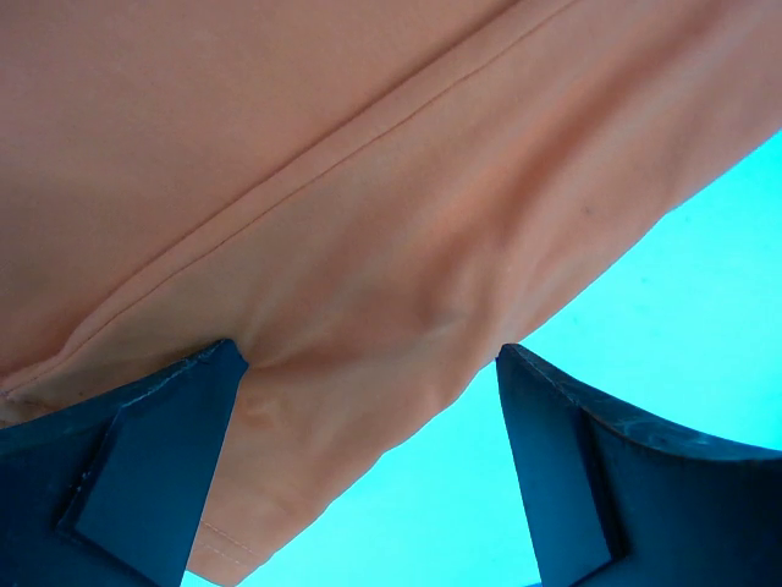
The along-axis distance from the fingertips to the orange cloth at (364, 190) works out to 2.5 cm.
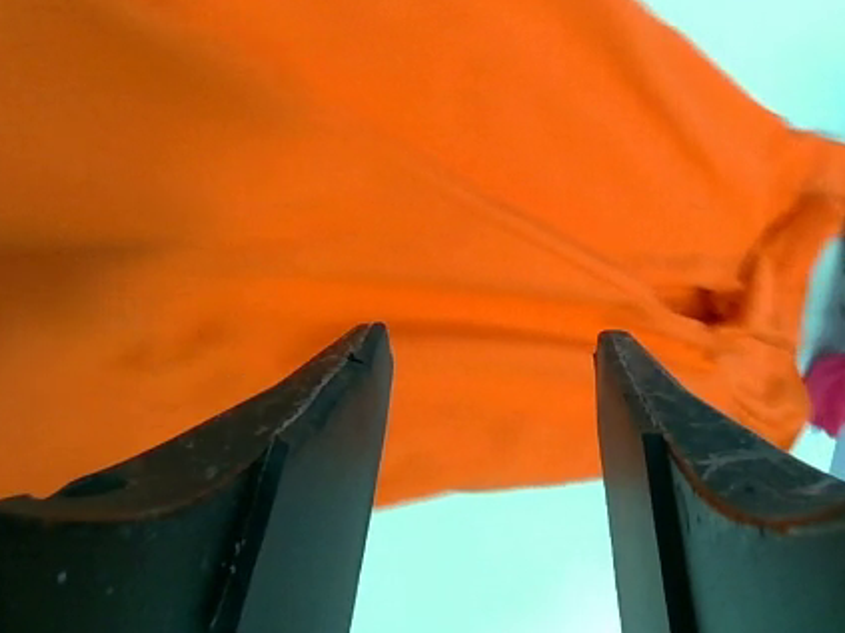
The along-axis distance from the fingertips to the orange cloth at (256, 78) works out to 6.3 cm.
